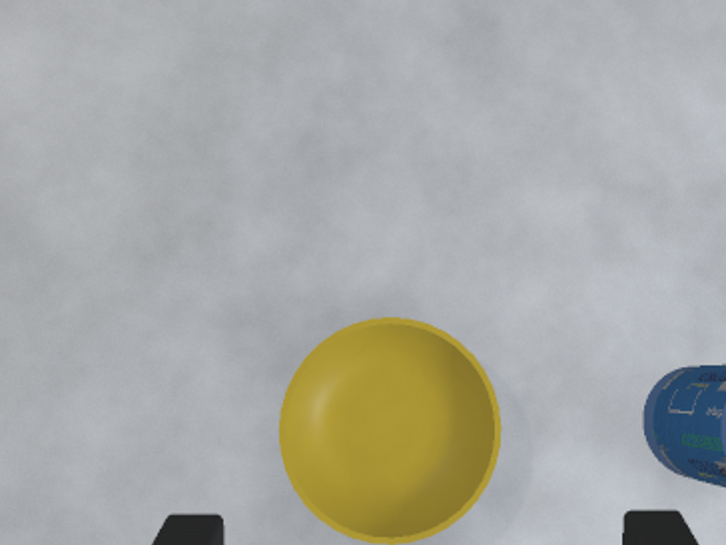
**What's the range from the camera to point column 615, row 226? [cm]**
About 48.1 cm.

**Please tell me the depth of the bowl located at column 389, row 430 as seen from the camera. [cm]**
About 46.2 cm.

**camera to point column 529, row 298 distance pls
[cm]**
About 47.6 cm.

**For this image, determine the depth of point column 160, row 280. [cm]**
About 46.9 cm.

